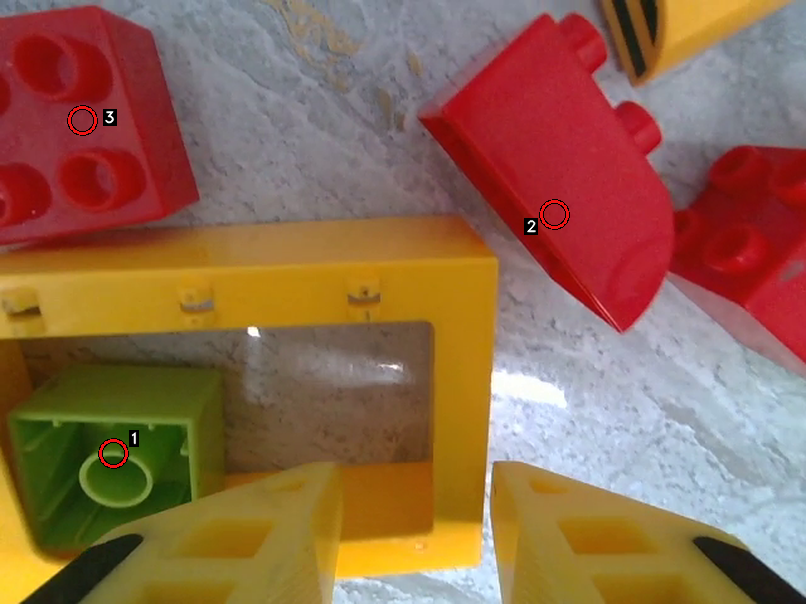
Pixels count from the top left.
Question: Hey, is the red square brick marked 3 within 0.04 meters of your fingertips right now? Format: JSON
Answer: {"estimate": false}

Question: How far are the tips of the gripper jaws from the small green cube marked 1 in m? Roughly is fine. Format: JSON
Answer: {"estimate_m": 0.06}

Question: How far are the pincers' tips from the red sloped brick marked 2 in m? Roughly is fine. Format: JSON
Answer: {"estimate_m": 0.06}

